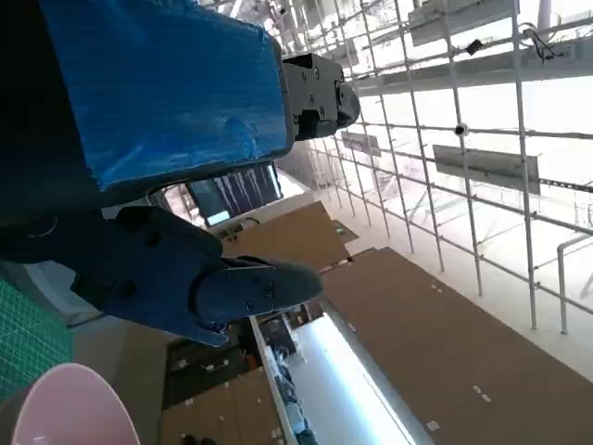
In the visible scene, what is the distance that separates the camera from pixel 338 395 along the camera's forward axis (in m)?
2.49

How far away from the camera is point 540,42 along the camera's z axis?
81.60 inches

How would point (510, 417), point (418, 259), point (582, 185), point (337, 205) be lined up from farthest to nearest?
1. point (337, 205)
2. point (418, 259)
3. point (582, 185)
4. point (510, 417)

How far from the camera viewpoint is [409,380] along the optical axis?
212.3 centimetres

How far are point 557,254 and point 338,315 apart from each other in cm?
165.4

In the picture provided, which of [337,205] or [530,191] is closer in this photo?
[530,191]

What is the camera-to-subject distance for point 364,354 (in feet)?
8.29

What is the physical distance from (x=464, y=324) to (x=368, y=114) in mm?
2900

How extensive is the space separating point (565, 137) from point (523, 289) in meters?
1.28

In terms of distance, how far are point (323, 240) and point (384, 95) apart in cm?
173.2

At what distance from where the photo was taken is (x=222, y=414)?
2315 mm

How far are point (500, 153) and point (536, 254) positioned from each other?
0.84 m

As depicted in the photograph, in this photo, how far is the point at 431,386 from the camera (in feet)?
6.69

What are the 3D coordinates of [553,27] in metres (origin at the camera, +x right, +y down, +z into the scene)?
(1.437, -1.098, 2.004)

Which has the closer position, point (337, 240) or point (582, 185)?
point (582, 185)

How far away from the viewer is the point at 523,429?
1.69m

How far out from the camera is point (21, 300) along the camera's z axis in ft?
1.46

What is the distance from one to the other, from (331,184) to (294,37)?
222.1 cm

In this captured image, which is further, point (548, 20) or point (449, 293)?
point (449, 293)

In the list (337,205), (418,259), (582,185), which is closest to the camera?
(582,185)

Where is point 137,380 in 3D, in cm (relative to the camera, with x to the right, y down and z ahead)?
(-102.9, 101.6, 235.3)

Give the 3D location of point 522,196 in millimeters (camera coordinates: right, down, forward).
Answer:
(1768, -224, 2809)

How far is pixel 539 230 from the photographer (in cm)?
276.5
